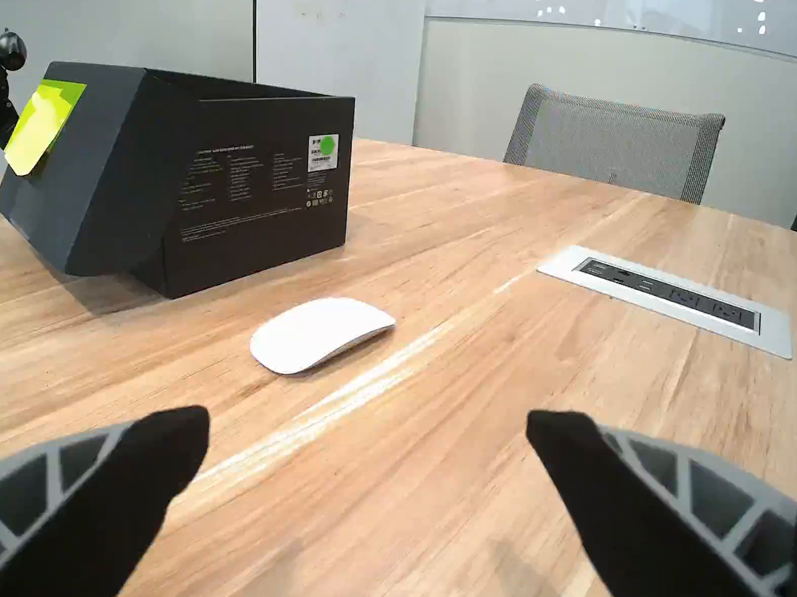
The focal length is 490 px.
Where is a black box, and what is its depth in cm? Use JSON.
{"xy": [190, 184], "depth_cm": 37.8}
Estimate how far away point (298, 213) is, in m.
0.472
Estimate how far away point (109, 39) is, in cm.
190.1
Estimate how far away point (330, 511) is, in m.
0.222
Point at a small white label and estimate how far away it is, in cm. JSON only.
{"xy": [325, 142], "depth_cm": 47.0}
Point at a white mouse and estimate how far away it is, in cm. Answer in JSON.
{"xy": [325, 327], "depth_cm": 34.1}
